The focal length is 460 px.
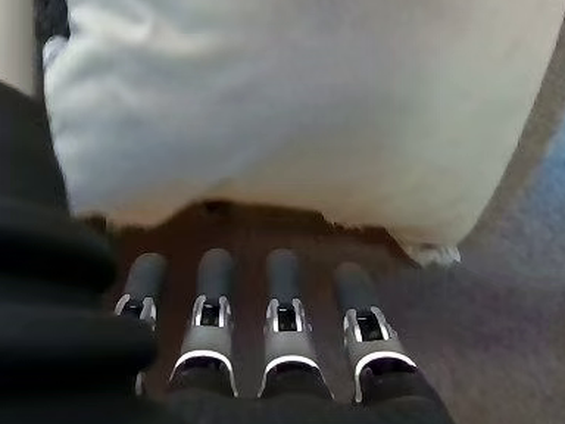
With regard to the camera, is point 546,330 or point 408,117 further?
point 546,330

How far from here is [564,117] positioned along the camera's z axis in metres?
0.399

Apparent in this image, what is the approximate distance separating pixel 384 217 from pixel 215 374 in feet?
0.920

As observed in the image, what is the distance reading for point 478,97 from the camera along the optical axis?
31.3 centimetres

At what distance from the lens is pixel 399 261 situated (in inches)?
18.42

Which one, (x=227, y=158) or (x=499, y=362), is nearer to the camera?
(x=227, y=158)

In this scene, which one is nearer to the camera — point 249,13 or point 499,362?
point 249,13

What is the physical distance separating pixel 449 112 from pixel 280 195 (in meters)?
0.122

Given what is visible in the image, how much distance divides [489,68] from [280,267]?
225 millimetres

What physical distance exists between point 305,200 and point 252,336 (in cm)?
28.3

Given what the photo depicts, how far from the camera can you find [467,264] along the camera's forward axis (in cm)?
44.1

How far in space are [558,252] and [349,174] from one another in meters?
0.214

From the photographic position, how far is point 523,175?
1.365ft

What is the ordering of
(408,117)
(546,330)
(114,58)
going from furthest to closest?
(546,330) > (408,117) > (114,58)

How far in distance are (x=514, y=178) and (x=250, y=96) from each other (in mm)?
289

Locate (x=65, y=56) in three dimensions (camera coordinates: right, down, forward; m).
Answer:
(-0.114, -0.082, 0.225)

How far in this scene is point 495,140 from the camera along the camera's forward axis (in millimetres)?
350

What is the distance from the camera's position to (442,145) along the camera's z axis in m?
0.321

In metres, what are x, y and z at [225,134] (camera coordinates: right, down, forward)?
(-0.029, -0.040, 0.231)

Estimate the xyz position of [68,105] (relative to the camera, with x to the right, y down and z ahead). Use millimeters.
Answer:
(-110, -55, 221)

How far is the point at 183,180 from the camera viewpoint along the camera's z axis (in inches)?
9.51

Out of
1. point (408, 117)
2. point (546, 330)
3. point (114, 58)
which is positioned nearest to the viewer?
point (114, 58)

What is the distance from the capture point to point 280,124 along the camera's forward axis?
240 mm
